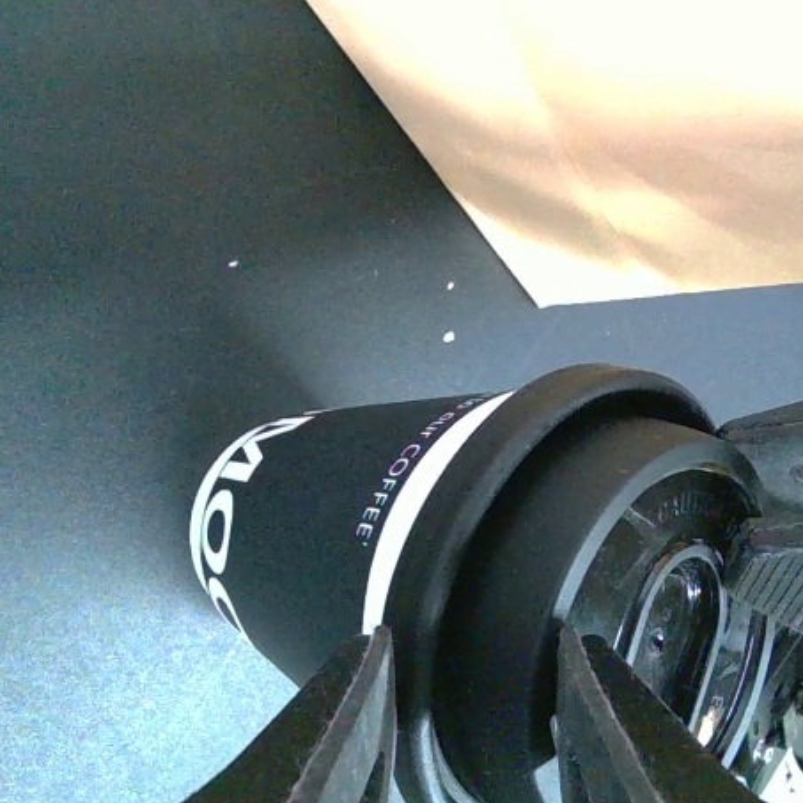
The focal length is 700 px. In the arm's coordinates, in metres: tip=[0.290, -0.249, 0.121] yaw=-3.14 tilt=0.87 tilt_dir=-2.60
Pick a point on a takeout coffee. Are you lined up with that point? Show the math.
Takeout coffee: at (327, 532)
Where the gripper would land if lowered vertically: (474, 671)
Error right in the picture ≈ -0.003 m
Error up in the picture ≈ 0.016 m
Picture right, in the arm's axes = (cos(yaw), sin(yaw)) = (cos(-3.14), sin(-3.14)) = (-1.000, -0.002)
Picture up, in the arm's axes = (-sin(yaw), cos(yaw)) = (0.002, -1.000)
Move = error right × picture right + error up × picture up = -0.003 × (-1.000, -0.002) + 0.016 × (0.002, -1.000) = (0.003, -0.016) m
Target = tip + move = (0.290, -0.249) + (0.003, -0.016) = (0.293, -0.265) m
Distance to move = √(0.003² + (-0.016)²) = 0.016 m
Lined up (within 0.02 m)? 0.016 < 0.02, so yes
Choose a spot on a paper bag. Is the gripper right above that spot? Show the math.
Paper bag: at (699, 123)
Where the gripper would land if lowered vertically: (474, 671)
Error right in the picture ≈ 0.092 m
Error up in the picture ≈ 0.105 m
Picture right, in the arm's axes = (cos(yaw), sin(yaw)) = (cos(-3.14), sin(-3.14)) = (-1.000, -0.002)
Picture up, in the arm's axes = (-sin(yaw), cos(yaw)) = (0.002, -1.000)
Move = error right × picture right + error up × picture up = 0.092 × (-1.000, -0.002) + 0.105 × (0.002, -1.000) = (-0.092, -0.105) m
Target = tip + move = (0.290, -0.249) + (-0.092, -0.105) = (0.198, -0.354) m
Distance to move = √((-0.092)² + (-0.105)²) = 0.140 m
Lined up (within 0.02 m)? 0.140 ≥ 0.02, so no
